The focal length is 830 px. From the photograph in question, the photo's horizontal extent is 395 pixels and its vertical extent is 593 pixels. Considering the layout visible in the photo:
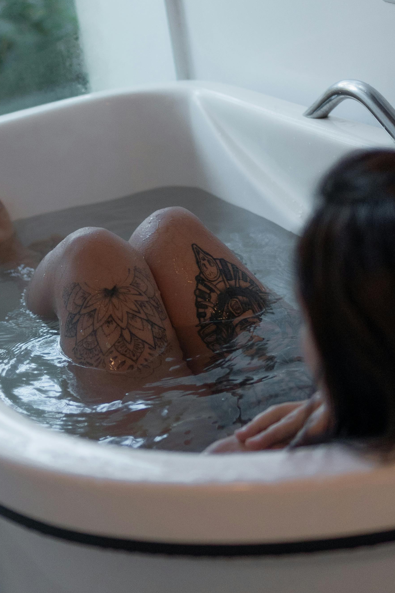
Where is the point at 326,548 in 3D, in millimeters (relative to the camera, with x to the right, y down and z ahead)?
(101, 197, 660)

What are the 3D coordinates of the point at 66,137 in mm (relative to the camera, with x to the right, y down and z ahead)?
(-318, -384, 1996)

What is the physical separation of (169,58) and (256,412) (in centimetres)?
143

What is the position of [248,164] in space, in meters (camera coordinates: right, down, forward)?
(0.11, -0.29, 1.80)

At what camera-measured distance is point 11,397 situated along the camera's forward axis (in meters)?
1.20

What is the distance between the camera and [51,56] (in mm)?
2426

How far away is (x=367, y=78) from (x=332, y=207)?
1.00 meters

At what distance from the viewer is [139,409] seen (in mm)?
1093

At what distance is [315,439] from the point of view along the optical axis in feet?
2.47

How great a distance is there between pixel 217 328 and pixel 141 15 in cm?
130

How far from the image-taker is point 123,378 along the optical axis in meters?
1.19

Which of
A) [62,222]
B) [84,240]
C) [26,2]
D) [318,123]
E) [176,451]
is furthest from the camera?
[26,2]

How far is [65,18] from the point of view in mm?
2408

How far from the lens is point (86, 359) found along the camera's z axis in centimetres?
123

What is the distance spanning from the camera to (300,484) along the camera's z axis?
65 cm

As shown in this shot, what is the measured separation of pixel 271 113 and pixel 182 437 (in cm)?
89

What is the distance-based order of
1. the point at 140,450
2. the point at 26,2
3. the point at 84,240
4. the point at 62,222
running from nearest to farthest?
the point at 140,450
the point at 84,240
the point at 62,222
the point at 26,2

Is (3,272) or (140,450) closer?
(140,450)

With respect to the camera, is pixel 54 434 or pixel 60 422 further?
pixel 60 422

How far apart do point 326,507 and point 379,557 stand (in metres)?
0.07

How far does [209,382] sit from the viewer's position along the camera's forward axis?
1.15m

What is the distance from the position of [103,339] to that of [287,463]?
593mm
